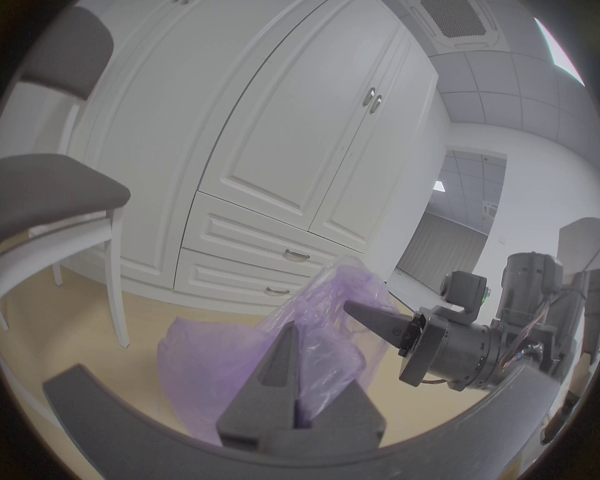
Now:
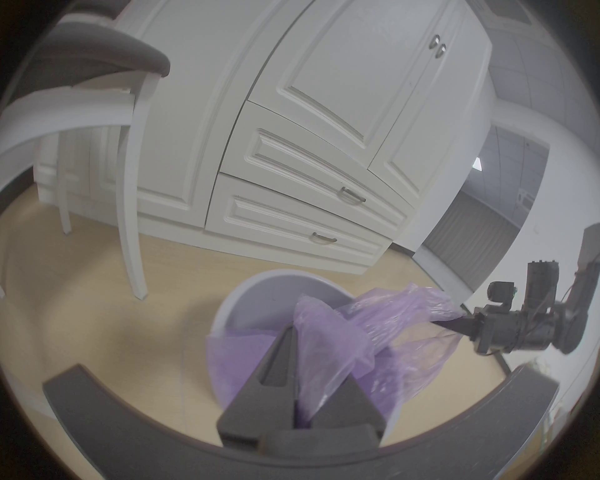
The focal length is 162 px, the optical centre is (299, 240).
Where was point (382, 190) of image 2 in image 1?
[325, 245]
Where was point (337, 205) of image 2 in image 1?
[284, 264]
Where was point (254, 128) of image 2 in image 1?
[206, 213]
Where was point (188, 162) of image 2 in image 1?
[157, 239]
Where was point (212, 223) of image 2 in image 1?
[179, 285]
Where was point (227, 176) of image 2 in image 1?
[188, 250]
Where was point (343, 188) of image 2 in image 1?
[287, 251]
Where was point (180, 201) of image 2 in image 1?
[153, 268]
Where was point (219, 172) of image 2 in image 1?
[182, 247]
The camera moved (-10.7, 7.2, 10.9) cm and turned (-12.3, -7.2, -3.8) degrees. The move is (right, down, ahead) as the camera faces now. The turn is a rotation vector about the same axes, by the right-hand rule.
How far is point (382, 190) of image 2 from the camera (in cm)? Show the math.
Match in image 1: (325, 245)
Lens distortion: too large to triangulate
Depth ≈ 53.5 cm
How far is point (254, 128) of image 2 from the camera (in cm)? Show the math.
Match in image 1: (206, 213)
Lens distortion: too large to triangulate
Depth ≈ 32.7 cm
